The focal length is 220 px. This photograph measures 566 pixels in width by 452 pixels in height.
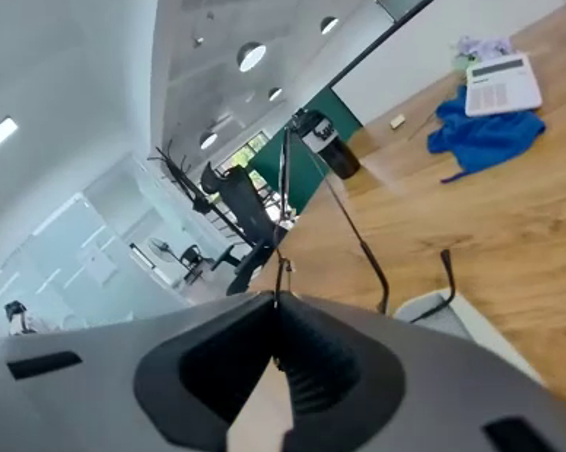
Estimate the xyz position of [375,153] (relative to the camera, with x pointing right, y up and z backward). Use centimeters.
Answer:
(24.1, 17.9, -51.8)

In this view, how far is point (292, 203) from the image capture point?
1348mm

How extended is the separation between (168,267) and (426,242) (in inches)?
188.83

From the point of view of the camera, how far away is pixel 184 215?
3.137 m

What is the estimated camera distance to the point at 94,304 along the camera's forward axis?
2.259 metres

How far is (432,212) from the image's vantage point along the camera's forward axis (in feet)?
0.832

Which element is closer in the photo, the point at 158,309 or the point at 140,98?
the point at 140,98

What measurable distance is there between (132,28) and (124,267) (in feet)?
8.832

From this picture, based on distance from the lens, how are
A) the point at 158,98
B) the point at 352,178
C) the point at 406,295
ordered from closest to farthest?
the point at 406,295, the point at 352,178, the point at 158,98

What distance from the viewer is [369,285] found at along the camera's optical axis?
260 mm

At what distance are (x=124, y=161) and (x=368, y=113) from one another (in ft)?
10.733

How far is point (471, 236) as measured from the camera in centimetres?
18.7

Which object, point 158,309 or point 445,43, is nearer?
point 445,43

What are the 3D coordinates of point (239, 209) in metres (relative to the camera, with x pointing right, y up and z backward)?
(-0.283, 0.107, -1.419)

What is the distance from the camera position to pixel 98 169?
2377 millimetres

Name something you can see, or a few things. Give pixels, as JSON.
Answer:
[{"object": "white booklet", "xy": [501, 85]}, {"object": "blue cloth", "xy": [485, 134]}, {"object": "pale grey glasses case", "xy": [468, 328]}]

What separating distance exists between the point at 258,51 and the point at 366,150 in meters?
3.009

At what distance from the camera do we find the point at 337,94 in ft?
2.453
